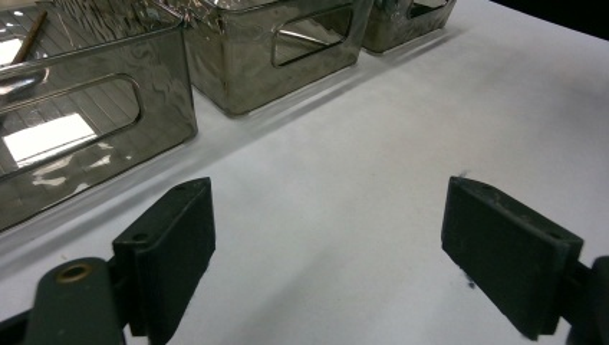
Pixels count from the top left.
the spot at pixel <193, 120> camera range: 20.0 cm
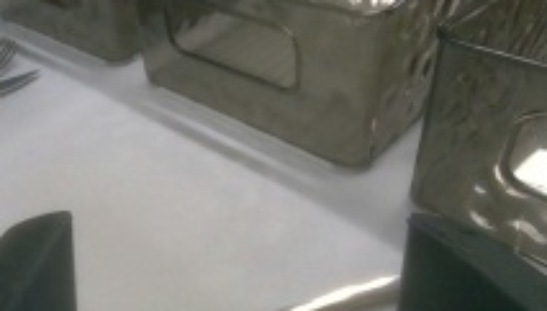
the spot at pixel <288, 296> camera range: 21.0 cm
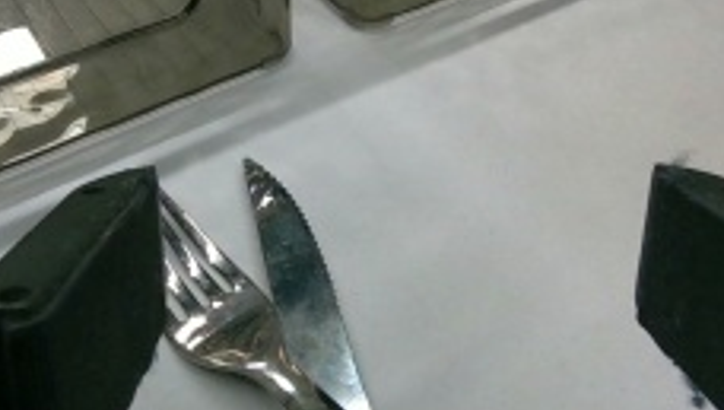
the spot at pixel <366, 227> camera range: 18.8 cm
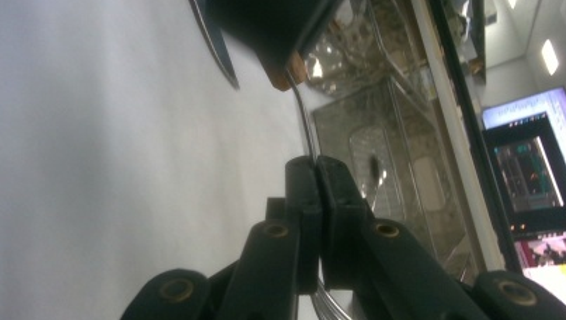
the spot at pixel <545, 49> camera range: 288.2 cm
